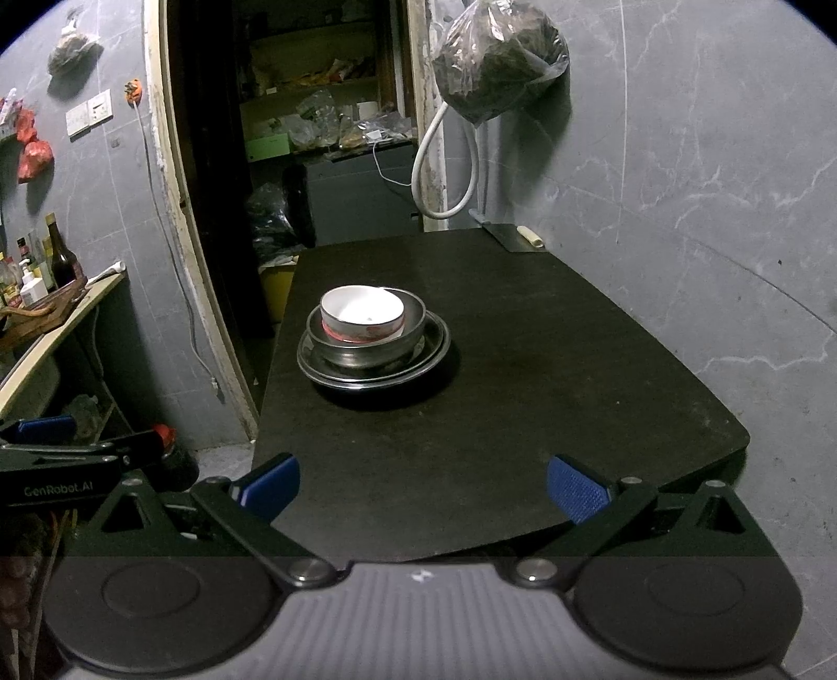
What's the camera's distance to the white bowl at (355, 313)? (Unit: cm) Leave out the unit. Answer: 37.8
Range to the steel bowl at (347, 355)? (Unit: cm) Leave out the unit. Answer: 36.5
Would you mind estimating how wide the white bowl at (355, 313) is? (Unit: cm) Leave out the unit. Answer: 8.2
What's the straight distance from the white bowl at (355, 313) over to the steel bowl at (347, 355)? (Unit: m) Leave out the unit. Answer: 0.045
